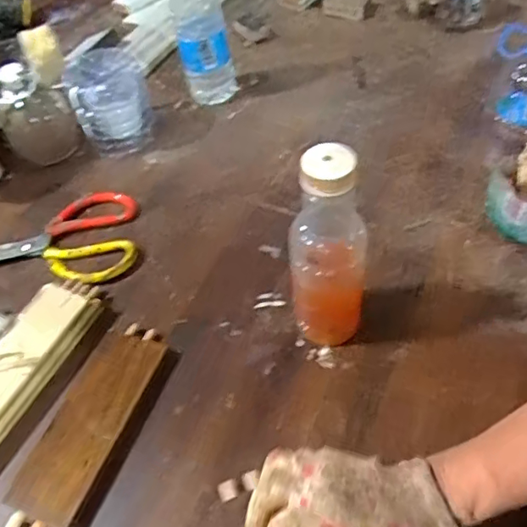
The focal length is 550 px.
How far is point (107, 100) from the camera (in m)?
0.699
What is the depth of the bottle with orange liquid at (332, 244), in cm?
46.7
